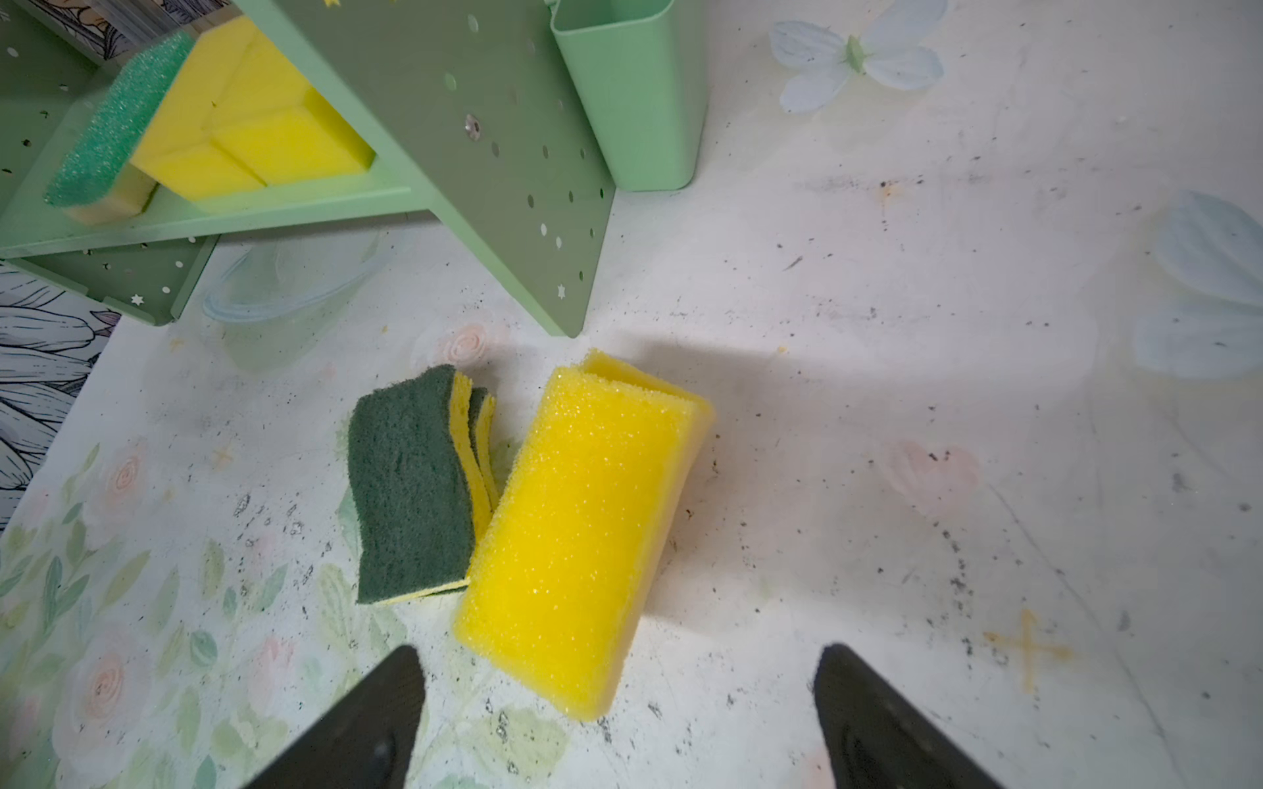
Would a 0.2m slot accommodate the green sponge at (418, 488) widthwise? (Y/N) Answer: Y
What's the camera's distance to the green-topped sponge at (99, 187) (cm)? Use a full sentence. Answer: In this image, the depth of the green-topped sponge at (99, 187) is roughly 25.6cm.
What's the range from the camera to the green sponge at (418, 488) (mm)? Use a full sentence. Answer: From the viewpoint of this photo, the green sponge at (418, 488) is 230mm away.
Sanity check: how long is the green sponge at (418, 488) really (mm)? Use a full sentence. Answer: The estimated length of the green sponge at (418, 488) is 111mm.
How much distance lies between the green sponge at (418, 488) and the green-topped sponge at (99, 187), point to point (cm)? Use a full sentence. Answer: Measured in 3D, the distance from the green sponge at (418, 488) to the green-topped sponge at (99, 187) is 25.5cm.
